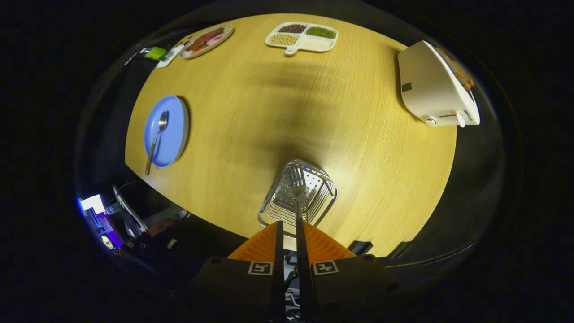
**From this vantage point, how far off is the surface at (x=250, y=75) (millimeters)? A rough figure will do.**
240

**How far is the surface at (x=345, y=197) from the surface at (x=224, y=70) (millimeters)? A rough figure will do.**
411

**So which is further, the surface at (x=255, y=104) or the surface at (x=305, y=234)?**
surface at (x=255, y=104)

